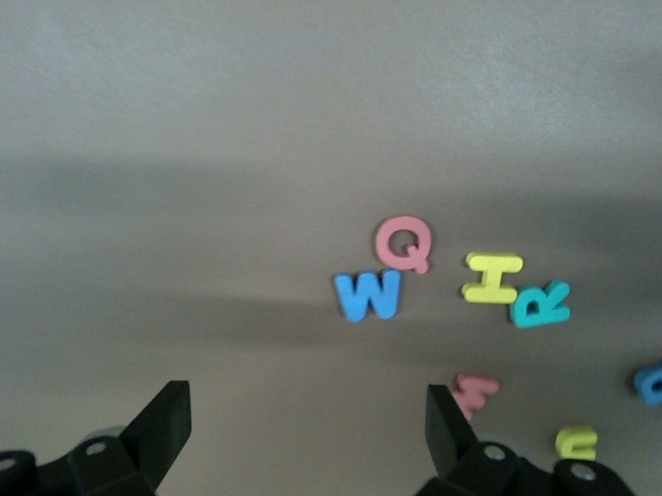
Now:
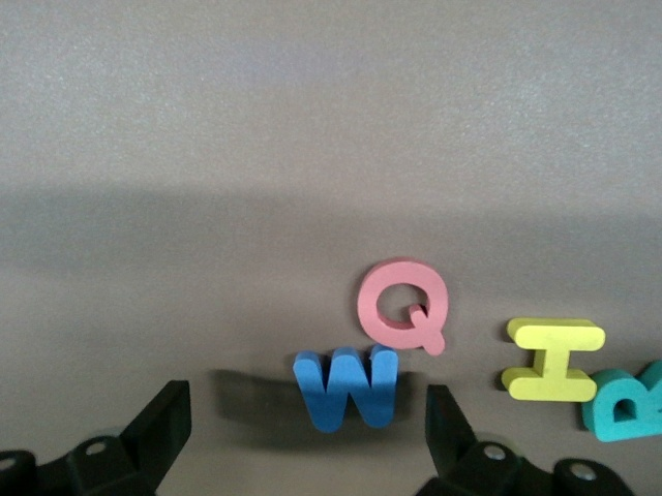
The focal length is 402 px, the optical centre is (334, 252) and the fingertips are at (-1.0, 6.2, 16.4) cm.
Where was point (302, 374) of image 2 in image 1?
[340, 285]
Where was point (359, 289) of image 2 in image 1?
[376, 233]
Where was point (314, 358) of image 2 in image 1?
[348, 275]
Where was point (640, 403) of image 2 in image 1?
[542, 304]
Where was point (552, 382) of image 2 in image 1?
[491, 291]
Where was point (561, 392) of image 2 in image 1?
[495, 297]
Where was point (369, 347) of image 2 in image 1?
[382, 269]
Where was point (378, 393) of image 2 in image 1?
[386, 297]
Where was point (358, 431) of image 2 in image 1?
[373, 322]
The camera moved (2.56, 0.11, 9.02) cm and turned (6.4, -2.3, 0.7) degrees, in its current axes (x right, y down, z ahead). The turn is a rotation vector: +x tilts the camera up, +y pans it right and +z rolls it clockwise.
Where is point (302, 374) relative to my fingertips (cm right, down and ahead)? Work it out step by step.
In image 1: (340, 285)
Lens distortion: small
Corrected for the turn = (340, 285) rotated by (-6.4, 2.3, -0.7) degrees = (357, 331)
Shift in x = 357 - 302 = 55 px
Pixels from centre = 357 - 334 = 23 px
Depth = (focal length × move right - pixels from centre × move ahead) / shift = (402 × 2.56 - 23 × 9.02) / 55 = (1029.12 - 207.46) / 55 = 821.66 / 55 = 14.9 cm
Right of the camera = (x - centre x) × depth / focal length = (302 - 334) × 14.9 / 402 = -1.2 cm
Down from the camera = (y - centre y) × depth / focal length = (374 - 252) × 14.9 / 402 = 4.5 cm
From the fingertips = (right, down, depth) - fingertips = (-1.2, 4.5, 14.9) - (-1.0, 6.2, 16.4) = (-0.2, -1.7, -1.5) cm
Between the fingers? maybe
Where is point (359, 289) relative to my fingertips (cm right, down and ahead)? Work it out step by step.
In image 1: (376, 233)
Lens distortion: small
Corrected for the turn = (376, 233) rotated by (-6.4, 2.3, -0.7) degrees = (392, 277)
Shift in x = 392 - 359 = 33 px
Pixels from centre = 392 - 334 = 58 px
Depth = (focal length × move right - pixels from centre × move ahead) / shift = (402 × 2.56 - 58 × 9.02) / 33 = (1029.12 - 523.16) / 33 = 505.96 / 33 = 15.3 cm
Right of the camera = (x - centre x) × depth / focal length = (359 - 334) × 15.3 / 402 = 1.0 cm
Down from the camera = (y - centre y) × depth / focal length = (289 - 252) × 15.3 / 402 = 1.4 cm
From the fingertips = (right, down, depth) - fingertips = (1.0, 1.4, 15.3) - (-1.0, 6.2, 16.4) = (2.0, -4.8, -1.1) cm
Between the fingers? no
